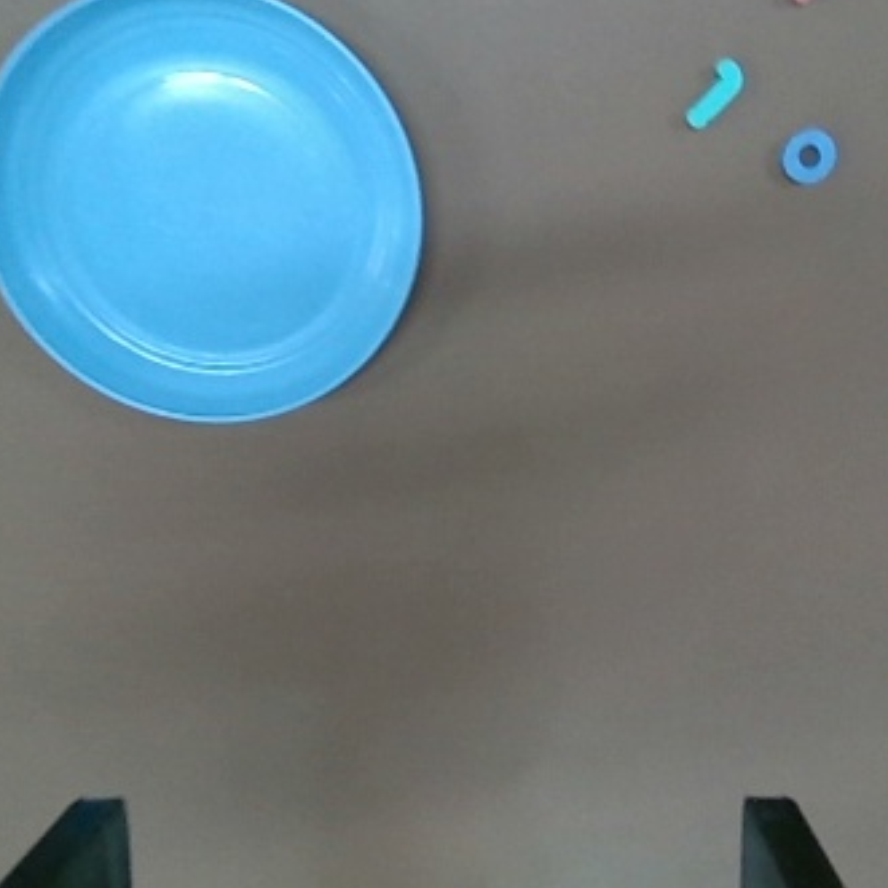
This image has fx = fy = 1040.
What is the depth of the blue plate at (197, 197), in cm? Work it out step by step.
Real span ~ 20.1 cm
Edges: (29, 32), (363, 366)
Span in pixels = sqrt((363 - 29)**2 + (366 - 32)**2) = 472 px
Distance from the camera = focal length * real span / span in pixels = 1040 * 20.1 / 472 = 44.3 cm
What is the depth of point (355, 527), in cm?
54.8
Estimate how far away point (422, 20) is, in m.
0.46
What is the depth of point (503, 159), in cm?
48.7
